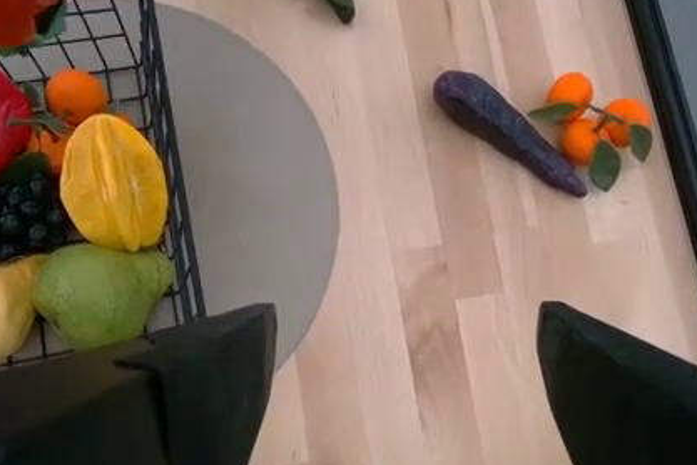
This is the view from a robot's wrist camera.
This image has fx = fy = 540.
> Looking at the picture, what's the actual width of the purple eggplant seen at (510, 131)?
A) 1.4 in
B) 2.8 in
A
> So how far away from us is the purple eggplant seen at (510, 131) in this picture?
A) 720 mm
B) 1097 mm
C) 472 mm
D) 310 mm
C
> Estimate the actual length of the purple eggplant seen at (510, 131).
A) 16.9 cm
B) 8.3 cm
A
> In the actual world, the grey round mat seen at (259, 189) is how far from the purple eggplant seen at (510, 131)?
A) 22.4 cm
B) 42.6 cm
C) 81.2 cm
A
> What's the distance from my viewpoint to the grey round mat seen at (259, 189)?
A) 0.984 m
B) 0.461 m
B
